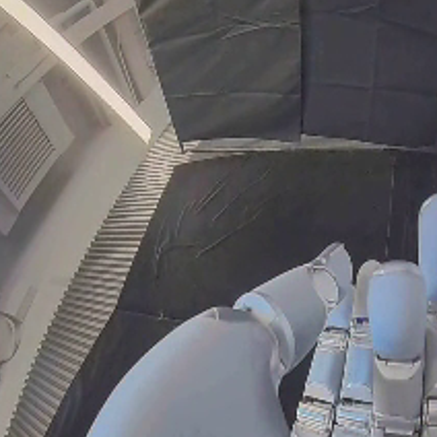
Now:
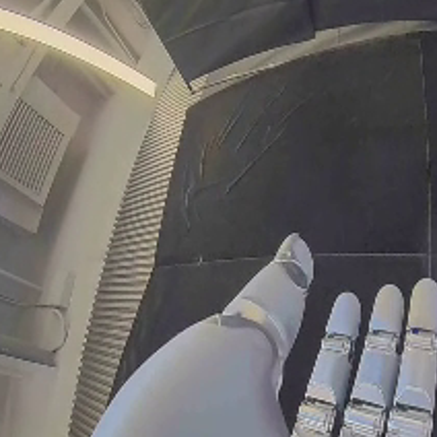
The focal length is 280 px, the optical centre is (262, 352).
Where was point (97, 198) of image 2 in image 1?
[73, 224]
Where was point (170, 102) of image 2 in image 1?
[160, 153]
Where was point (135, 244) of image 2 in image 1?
[100, 280]
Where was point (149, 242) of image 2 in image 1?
[115, 282]
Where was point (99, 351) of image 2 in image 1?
[46, 378]
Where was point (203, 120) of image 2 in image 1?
[188, 181]
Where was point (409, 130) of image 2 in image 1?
[372, 240]
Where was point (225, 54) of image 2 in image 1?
[219, 126]
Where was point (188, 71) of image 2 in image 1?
[183, 131]
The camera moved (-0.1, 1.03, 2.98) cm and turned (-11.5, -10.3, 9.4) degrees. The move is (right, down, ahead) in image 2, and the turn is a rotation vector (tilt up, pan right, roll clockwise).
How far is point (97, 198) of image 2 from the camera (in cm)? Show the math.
Match in image 1: (73, 224)
Lens distortion: too large to triangulate
Estimated depth ≈ 147.1 cm
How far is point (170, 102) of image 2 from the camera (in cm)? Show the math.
Match in image 1: (160, 153)
Lens distortion: too large to triangulate
Estimated depth ≈ 139.5 cm
